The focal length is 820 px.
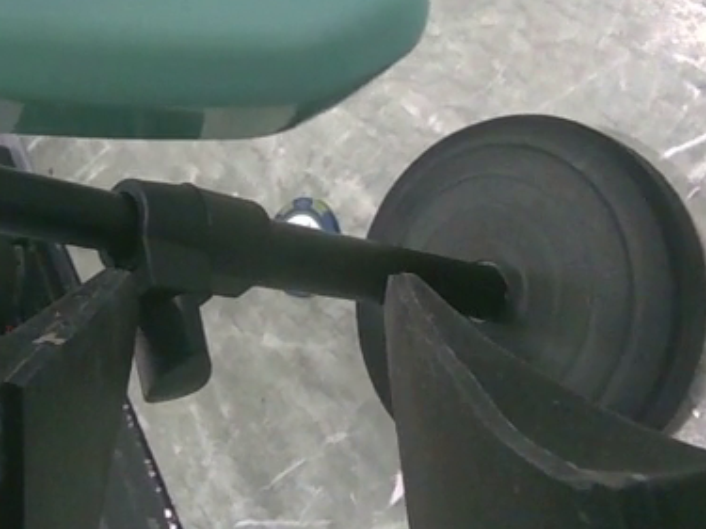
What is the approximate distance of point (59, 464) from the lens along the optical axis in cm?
9.7

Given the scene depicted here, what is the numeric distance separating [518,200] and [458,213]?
0.022 meters

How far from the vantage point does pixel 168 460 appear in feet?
1.240

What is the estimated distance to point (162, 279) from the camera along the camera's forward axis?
162 mm

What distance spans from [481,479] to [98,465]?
6.6 cm

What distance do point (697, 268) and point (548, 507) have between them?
0.195 m

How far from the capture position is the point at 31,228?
0.157m

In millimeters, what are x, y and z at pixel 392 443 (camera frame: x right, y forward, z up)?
(13, 297, -62)

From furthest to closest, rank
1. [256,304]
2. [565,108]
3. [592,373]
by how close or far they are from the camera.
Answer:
[256,304] → [565,108] → [592,373]

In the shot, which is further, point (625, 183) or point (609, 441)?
point (625, 183)

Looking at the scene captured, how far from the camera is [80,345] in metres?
0.106

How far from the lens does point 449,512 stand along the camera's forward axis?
0.283 ft

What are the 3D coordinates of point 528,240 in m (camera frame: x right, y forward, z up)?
(0.054, 0.259, 0.008)

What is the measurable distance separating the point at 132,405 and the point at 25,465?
0.328m

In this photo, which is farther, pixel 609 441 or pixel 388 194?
pixel 388 194

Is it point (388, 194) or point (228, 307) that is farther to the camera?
point (228, 307)

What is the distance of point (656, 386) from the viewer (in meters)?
0.231

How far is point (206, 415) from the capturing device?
0.364 m

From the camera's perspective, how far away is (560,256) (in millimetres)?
251

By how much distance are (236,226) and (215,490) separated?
0.686 ft

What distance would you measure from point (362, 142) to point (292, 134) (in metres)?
0.040

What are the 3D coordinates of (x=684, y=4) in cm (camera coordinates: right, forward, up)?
(9.7, 24.2, 7.7)

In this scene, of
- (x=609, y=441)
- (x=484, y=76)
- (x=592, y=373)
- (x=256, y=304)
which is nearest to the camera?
(x=609, y=441)
